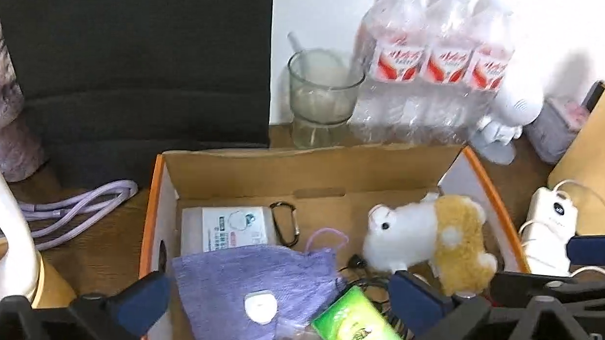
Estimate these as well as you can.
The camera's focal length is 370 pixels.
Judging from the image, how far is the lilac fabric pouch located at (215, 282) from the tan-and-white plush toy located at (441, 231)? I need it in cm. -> Looks like 19.8 cm.
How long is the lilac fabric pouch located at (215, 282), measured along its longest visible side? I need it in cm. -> Approximately 13.1 cm.
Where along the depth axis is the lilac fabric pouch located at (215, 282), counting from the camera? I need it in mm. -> Maybe 284 mm.
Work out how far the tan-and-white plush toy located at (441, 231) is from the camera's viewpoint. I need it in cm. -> Roughly 29.9 cm.
